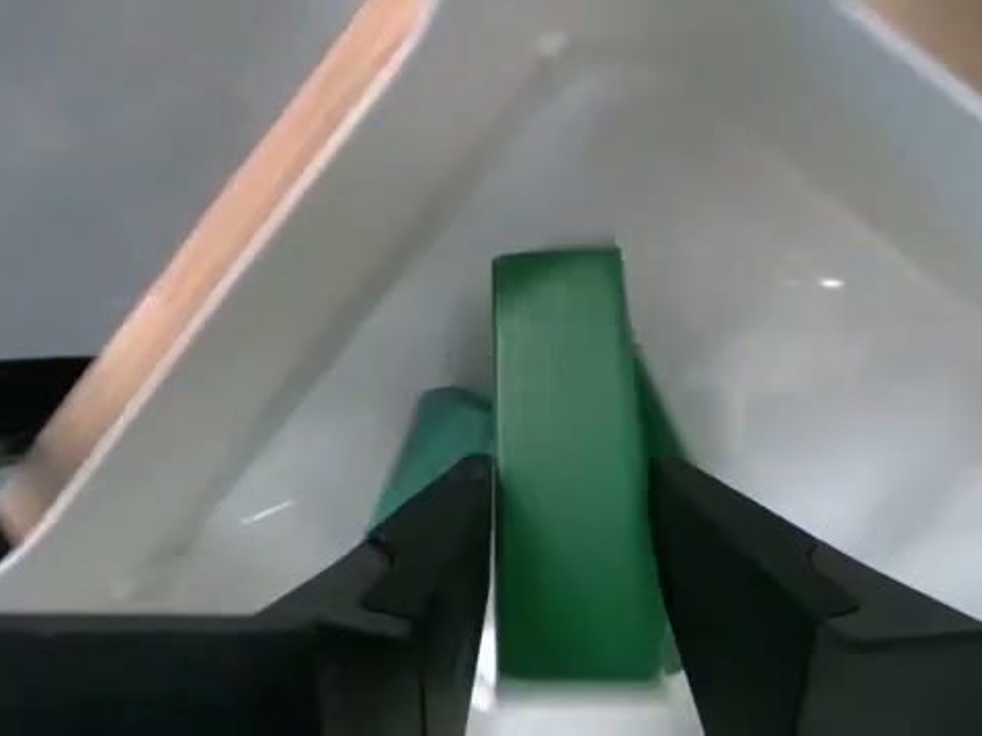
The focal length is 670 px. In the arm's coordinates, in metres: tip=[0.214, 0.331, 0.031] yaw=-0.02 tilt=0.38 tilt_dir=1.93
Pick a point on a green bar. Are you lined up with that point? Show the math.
Green bar: at (568, 450)
Going straight down, the gripper lands at: (582, 488)
Gap right in the image ~ -0.002 m
Gap up in the image ~ 0.007 m
Image right, in the arm's axes = (cos(yaw), sin(yaw)) = (cos(-0.02), sin(-0.02)) = (1.000, -0.020)
Image up, in the arm's axes = (-sin(yaw), cos(yaw)) = (0.020, 1.000)
Move = gap right * image right + gap up * image up = -0.002 * (1.000, -0.020) + 0.007 * (0.020, 1.000) = (-0.002, 0.007) m
Target = tip + move = (0.214, 0.331) + (-0.002, 0.007) = (0.212, 0.338) m
Length of the move = sqrt((-0.002)**2 + 0.007**2) = 0.007 m
Lined up (within 0.02 m)? 0.007 < 0.02, so yes
